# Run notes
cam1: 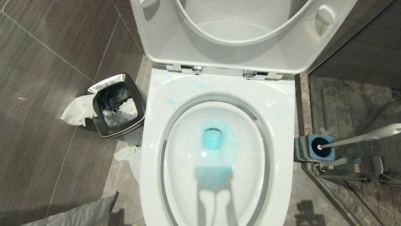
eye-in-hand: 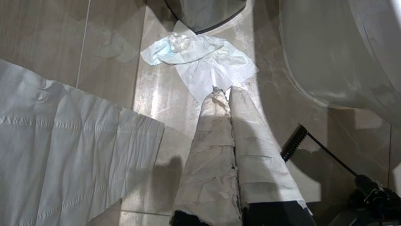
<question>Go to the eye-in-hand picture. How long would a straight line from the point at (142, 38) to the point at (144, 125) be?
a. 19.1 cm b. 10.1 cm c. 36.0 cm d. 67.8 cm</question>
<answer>c</answer>
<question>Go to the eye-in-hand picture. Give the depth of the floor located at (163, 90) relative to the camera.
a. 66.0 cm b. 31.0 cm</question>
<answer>a</answer>
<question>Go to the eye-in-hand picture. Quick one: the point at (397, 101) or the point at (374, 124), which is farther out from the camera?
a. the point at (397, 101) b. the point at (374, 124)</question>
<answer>b</answer>
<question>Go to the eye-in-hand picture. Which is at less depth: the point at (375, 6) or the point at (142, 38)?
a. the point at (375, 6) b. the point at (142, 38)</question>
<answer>a</answer>
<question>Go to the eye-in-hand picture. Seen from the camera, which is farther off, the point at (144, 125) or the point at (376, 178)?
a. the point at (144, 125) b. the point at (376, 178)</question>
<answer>b</answer>
